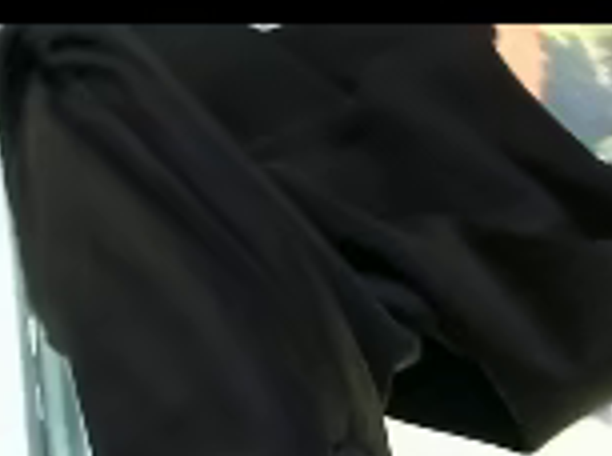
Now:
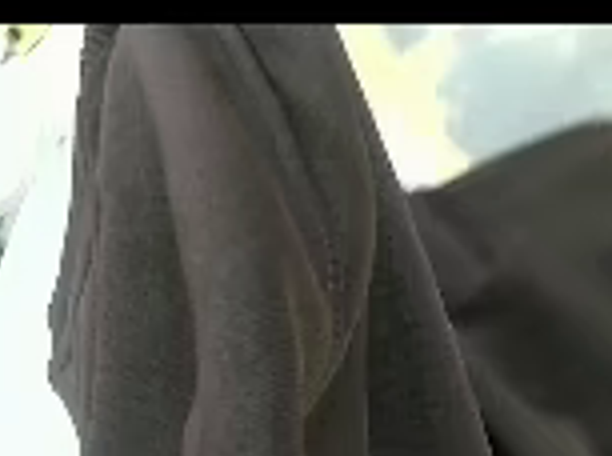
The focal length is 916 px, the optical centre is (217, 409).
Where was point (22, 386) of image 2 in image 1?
out of view
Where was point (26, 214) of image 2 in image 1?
out of view
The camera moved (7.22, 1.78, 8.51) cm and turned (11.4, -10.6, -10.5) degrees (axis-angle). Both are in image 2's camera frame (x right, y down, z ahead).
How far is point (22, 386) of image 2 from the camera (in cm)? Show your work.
Match in image 1: out of view, so can't triangulate
Estimated depth ≈ 56.4 cm
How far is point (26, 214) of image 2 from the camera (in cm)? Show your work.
Match in image 1: out of view, so can't triangulate
Estimated depth ≈ 73.0 cm
